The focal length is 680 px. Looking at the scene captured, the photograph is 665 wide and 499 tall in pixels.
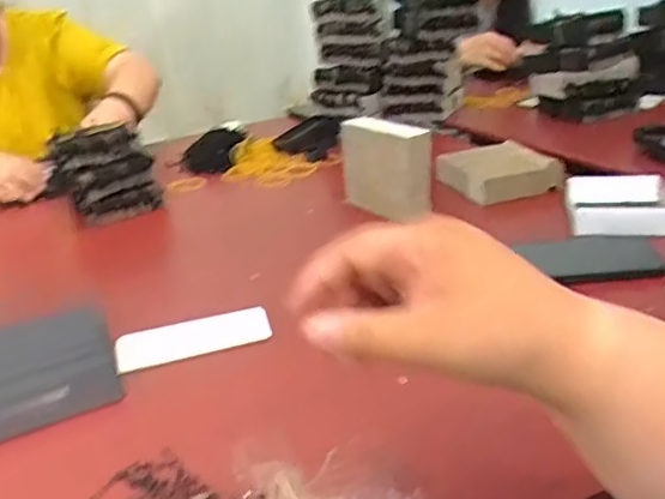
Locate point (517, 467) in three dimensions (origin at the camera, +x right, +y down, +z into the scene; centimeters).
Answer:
(11.7, 13.7, 43.3)

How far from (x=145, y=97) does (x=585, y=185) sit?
2.599 feet

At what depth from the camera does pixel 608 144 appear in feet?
3.394

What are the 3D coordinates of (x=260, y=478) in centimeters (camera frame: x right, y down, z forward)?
(-4.5, 14.2, 42.6)

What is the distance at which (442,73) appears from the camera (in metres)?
1.103

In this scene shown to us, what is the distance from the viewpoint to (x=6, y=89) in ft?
4.303

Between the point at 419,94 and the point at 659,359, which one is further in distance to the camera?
the point at 419,94

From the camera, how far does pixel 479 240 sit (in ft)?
1.006

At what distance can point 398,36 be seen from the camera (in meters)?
1.104

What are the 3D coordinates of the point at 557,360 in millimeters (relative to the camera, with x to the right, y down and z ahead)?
(100, 49, 305)

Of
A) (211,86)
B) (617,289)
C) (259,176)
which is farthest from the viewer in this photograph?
(211,86)

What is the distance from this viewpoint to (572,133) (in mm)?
1144

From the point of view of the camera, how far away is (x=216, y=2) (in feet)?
5.921

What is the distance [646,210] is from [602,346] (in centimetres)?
50.0

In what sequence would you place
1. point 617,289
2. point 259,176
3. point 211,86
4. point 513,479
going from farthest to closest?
point 211,86 → point 259,176 → point 617,289 → point 513,479

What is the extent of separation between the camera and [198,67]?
1836mm

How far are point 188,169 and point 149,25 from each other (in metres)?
0.810

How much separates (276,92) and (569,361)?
1.721m

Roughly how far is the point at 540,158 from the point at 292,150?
442mm

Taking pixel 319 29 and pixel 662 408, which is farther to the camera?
pixel 319 29

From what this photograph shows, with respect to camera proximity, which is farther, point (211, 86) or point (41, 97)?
point (211, 86)

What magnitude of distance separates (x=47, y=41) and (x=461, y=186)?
88.9 centimetres

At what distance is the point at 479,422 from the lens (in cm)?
45.8
